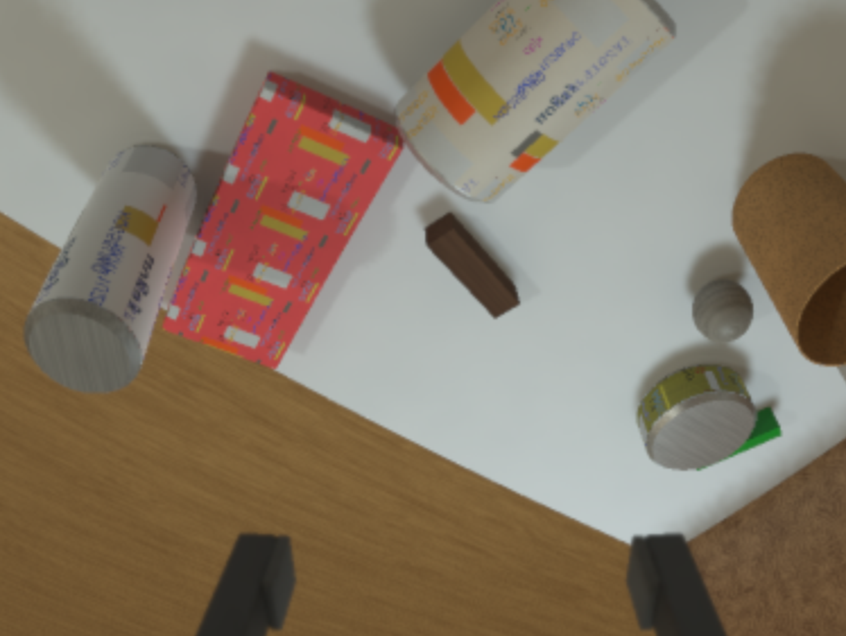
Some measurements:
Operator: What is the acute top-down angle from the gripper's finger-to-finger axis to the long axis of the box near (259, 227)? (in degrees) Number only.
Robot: 60
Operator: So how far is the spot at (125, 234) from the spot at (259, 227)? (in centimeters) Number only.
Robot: 8.7
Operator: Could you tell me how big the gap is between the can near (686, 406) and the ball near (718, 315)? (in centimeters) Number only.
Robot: 4.4
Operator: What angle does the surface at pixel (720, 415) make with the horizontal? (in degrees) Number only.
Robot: 0
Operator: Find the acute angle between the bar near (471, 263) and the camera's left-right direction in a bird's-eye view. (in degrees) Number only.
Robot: 53
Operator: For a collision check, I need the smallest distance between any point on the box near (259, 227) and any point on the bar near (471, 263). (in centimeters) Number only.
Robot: 4.0
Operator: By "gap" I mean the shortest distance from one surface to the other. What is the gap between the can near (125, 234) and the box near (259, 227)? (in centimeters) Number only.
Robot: 0.7
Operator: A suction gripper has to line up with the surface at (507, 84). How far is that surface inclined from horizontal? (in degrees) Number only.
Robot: 27
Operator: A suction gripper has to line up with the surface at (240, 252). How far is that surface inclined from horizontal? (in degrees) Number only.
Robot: 0
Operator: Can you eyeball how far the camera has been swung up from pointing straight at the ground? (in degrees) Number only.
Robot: 41
